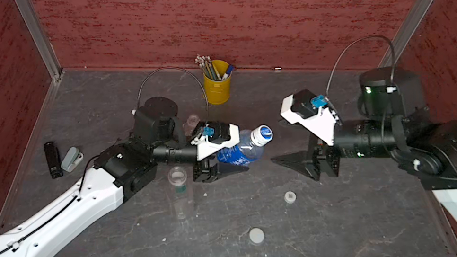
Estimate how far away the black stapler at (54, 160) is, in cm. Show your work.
Endpoints: (49, 141), (58, 178)
Actual size ≈ 11.2 cm
Apparent size = √((58 − 49)² + (178 − 141)²) = 38 px
Focal length ≈ 340 px
Distance = focal length × actual size / apparent size = 340 × 11.2 / 38 = 100.2 cm
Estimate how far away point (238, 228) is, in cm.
88.3
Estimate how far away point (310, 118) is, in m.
0.483
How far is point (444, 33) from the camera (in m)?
0.966
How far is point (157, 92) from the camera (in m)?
1.173
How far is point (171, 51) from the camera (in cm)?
120.1
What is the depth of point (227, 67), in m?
1.087
